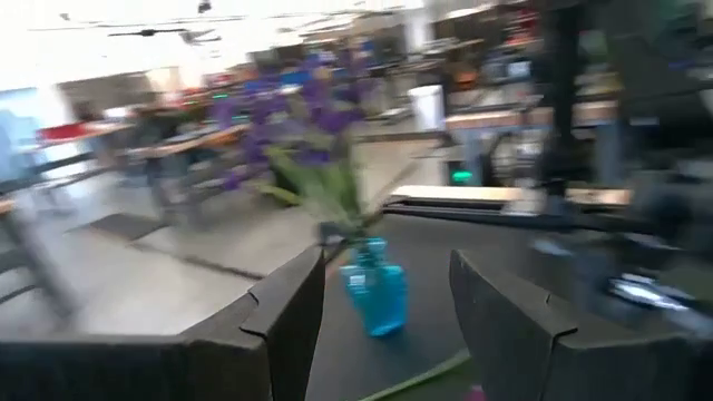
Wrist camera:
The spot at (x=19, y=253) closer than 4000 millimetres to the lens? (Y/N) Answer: Y
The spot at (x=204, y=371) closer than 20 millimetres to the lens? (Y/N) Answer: N
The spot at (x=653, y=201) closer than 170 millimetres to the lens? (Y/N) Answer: N
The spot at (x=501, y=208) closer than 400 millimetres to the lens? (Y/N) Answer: N
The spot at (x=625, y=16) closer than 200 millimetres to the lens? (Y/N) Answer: N
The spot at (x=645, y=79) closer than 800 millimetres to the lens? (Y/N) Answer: Y
